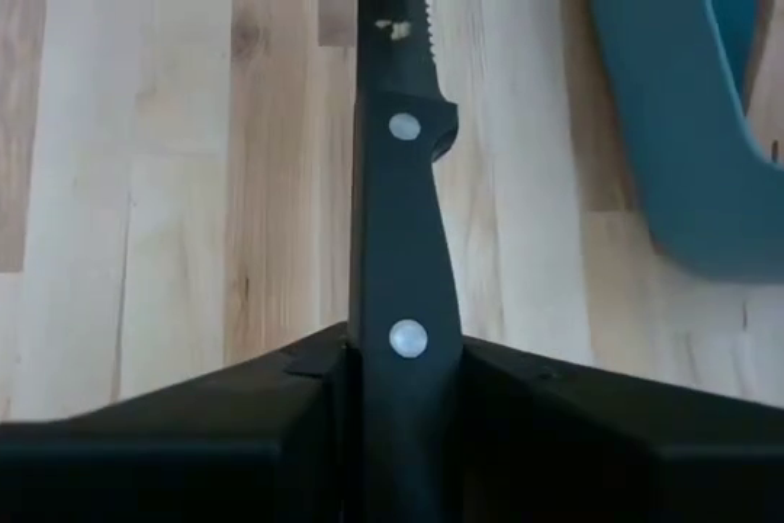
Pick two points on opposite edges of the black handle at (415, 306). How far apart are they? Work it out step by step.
True size ~ 1.8 cm
Opposite edges: (350, 306), (456, 306)
Apparent size = 456 - 350 = 106 px
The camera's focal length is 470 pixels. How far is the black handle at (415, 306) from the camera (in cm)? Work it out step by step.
Depth = focal length * true size / apparent size = 470 * 1.8 / 106 = 8.0 cm
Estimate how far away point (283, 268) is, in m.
0.219
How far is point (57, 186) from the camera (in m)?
0.213
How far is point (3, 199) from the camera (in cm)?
20.9
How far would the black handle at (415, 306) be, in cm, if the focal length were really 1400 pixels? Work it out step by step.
Depth = focal length * true size / apparent size = 1400 * 1.8 / 106 = 23.8 cm
